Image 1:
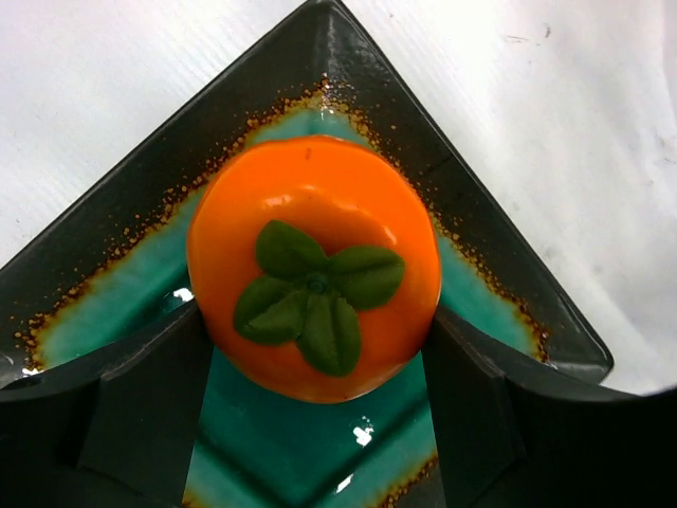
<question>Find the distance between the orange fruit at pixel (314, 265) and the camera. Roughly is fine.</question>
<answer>Looks like 110 millimetres.</answer>
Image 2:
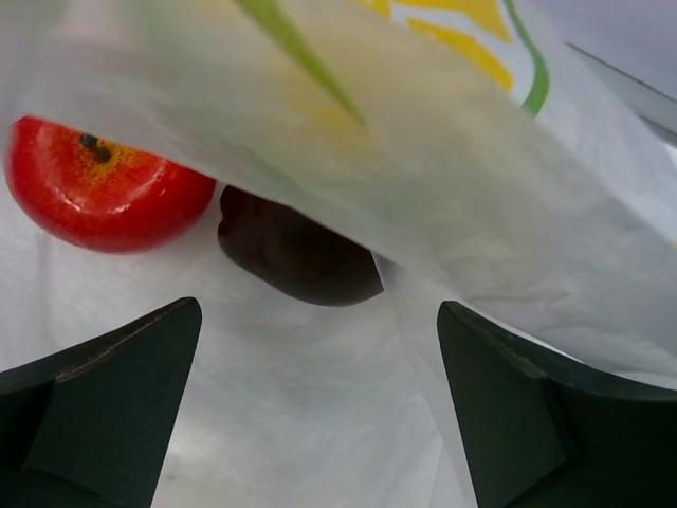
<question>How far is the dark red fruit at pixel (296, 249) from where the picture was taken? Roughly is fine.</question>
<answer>The depth is 187 millimetres.</answer>
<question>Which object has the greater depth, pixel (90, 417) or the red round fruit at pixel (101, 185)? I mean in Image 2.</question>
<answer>It's the red round fruit at pixel (101, 185).</answer>
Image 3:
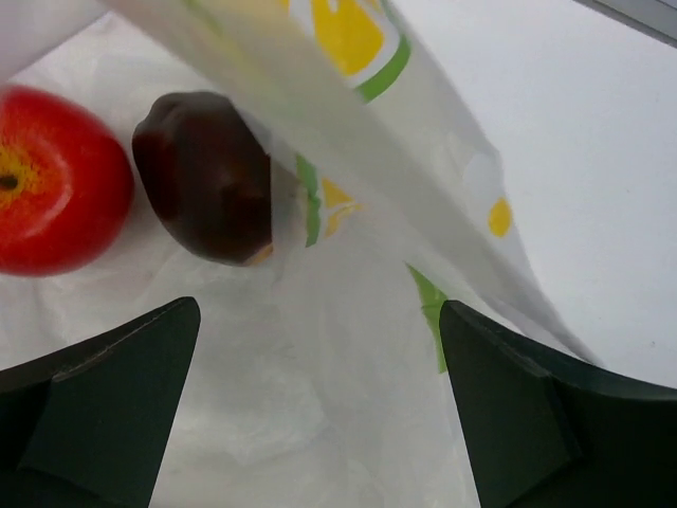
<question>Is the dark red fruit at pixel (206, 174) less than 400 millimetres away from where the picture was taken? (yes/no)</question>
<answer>yes</answer>
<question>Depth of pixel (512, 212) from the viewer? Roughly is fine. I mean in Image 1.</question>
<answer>That's 195 millimetres.</answer>
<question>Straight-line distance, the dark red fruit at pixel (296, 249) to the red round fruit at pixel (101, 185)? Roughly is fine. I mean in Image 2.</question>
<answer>Close to 83 millimetres.</answer>
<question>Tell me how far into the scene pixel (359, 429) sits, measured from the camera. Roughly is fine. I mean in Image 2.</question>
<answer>I'd say 232 millimetres.</answer>
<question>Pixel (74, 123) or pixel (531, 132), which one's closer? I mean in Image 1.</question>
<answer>Pixel (74, 123) is nearer.</answer>
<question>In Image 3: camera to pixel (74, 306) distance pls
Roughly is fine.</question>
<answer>Close to 216 millimetres.</answer>
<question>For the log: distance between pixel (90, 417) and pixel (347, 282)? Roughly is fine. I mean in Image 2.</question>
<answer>I get 127 millimetres.</answer>
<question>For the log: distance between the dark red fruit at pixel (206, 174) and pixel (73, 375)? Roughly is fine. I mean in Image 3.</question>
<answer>Best guess: 108 millimetres.</answer>
